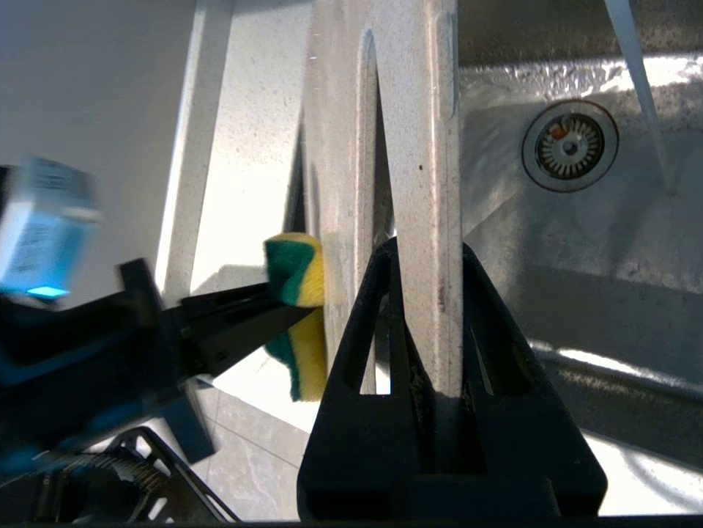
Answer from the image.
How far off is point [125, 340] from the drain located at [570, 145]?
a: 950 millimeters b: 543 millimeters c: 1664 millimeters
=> b: 543 millimeters
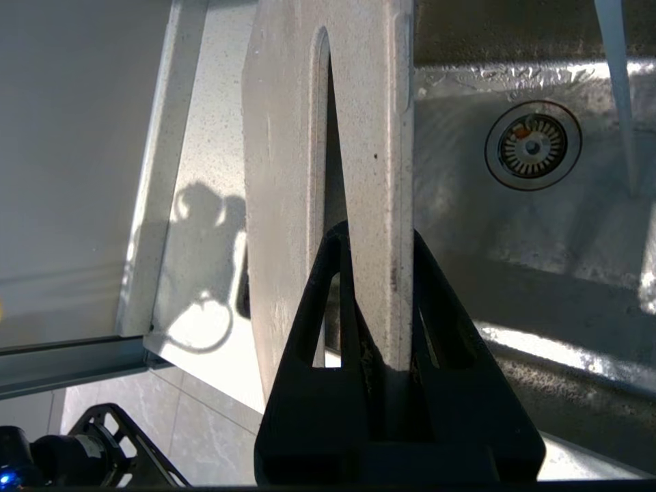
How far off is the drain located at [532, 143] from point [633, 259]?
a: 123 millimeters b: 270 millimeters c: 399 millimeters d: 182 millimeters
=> d: 182 millimeters
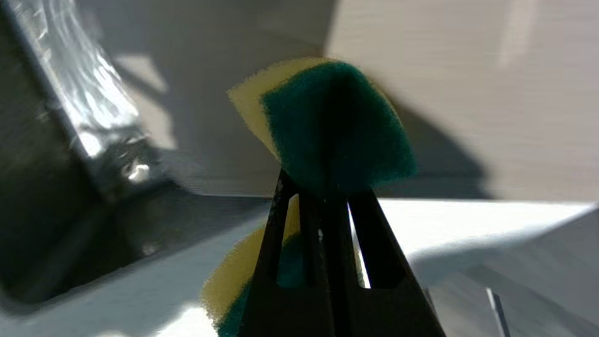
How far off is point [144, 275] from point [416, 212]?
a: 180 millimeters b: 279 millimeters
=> a: 180 millimeters
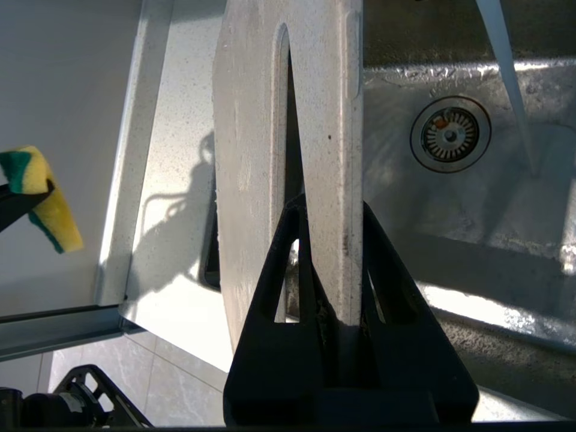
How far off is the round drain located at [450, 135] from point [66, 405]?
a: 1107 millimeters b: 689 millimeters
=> b: 689 millimeters
